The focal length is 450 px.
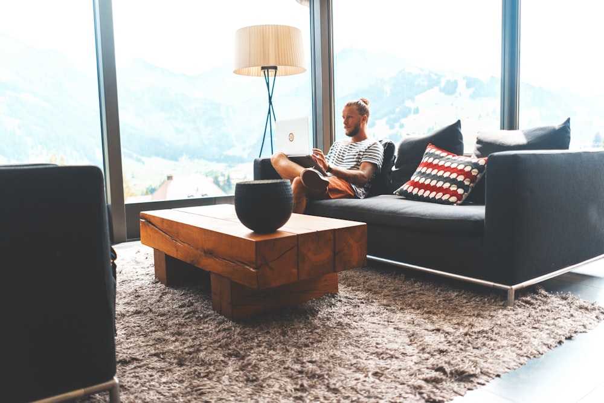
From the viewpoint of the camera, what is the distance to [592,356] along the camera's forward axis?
145 cm

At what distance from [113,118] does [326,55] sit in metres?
2.23

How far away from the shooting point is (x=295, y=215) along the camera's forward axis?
222 cm

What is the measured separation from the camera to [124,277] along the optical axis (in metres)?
2.49

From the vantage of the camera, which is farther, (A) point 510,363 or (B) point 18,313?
(A) point 510,363

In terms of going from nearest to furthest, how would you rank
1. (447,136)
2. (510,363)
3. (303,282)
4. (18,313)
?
(18,313)
(510,363)
(303,282)
(447,136)

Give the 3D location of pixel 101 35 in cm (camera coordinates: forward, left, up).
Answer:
(358, 159, 132)

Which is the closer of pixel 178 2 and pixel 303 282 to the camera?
pixel 303 282

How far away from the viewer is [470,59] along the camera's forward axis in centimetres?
347

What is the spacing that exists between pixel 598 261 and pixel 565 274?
43cm

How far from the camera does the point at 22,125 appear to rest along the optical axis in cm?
346

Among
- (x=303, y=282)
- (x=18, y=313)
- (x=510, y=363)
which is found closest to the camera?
(x=18, y=313)

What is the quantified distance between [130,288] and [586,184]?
7.54ft

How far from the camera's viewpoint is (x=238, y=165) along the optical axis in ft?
15.1

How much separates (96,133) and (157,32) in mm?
1076

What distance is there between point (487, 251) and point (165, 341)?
137cm

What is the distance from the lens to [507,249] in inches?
74.4

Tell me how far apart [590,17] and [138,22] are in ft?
11.2

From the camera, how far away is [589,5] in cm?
283

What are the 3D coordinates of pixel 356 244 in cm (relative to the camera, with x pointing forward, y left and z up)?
(179, -22, -17)

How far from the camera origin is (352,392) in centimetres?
123

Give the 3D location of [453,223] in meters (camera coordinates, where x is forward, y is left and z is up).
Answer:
(2.07, -0.70, -0.10)

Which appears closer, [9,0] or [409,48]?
[9,0]
